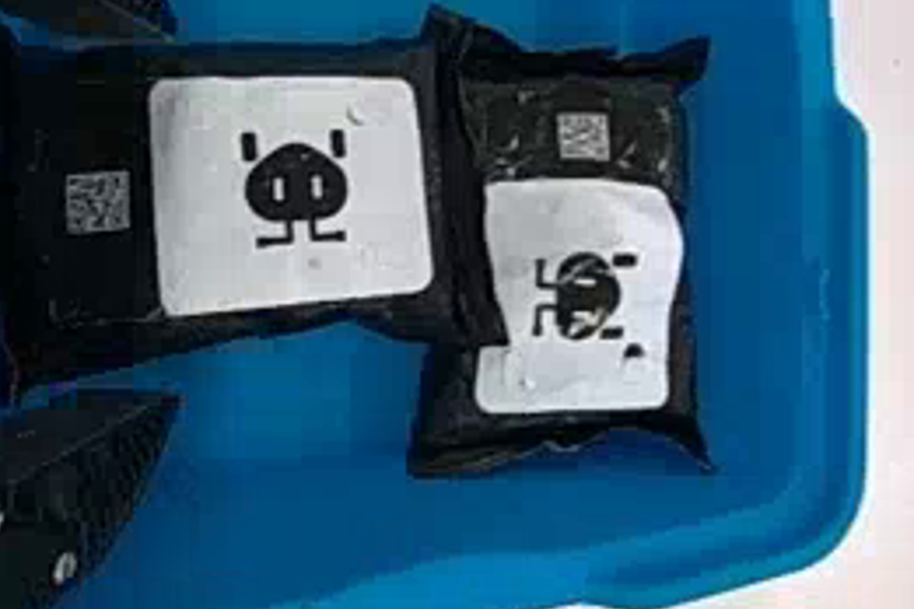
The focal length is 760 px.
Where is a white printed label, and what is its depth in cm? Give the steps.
Location: (639, 379)
Opposite edges: (573, 412), (585, 181)
Span in the image = sqrt((585 - 573)^2 + (412 - 181)^2) = 231 px
True span: about 6.6 cm
Distance from the camera = focal length * true span / span in the image = 760 * 6.6 / 231 = 21.7 cm
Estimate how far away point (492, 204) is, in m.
0.21
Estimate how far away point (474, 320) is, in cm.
21.2
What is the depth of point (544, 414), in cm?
21.7
